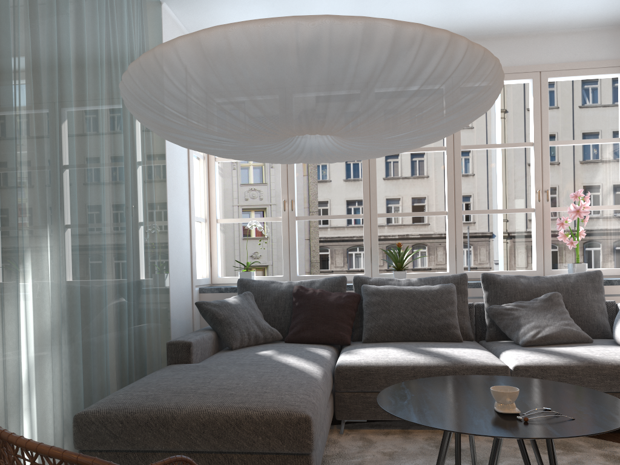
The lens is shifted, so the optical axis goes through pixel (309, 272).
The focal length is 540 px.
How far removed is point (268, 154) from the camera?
230 centimetres

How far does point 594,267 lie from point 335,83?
52.8m

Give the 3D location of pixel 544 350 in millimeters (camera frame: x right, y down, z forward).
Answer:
(1371, 454, 3137)

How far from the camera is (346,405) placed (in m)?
2.98

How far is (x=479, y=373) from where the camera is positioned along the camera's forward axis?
2.89 metres

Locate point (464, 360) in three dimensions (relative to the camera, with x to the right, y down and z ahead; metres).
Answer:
(0.86, 0.49, 2.98)

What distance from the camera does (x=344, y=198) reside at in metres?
60.8

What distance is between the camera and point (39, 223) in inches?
88.6

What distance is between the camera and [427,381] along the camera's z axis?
7.34 ft

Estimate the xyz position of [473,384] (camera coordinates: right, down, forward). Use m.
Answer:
(0.66, 0.45, 2.15)

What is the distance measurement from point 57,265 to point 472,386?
1848 millimetres

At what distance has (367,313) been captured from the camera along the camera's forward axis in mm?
3657

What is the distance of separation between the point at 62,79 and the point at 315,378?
5.96 ft

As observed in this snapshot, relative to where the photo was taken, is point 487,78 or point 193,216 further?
point 193,216

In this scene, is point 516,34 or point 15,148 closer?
point 15,148

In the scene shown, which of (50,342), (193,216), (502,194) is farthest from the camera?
(502,194)

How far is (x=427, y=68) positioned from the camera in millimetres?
1599

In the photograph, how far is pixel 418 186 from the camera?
57.7 metres

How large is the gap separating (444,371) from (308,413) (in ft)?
3.73

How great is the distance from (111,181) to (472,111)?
191cm

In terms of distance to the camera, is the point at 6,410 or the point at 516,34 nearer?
the point at 6,410

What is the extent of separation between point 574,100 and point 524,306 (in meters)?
52.9

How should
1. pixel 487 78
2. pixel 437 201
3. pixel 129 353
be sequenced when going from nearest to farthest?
1. pixel 487 78
2. pixel 129 353
3. pixel 437 201
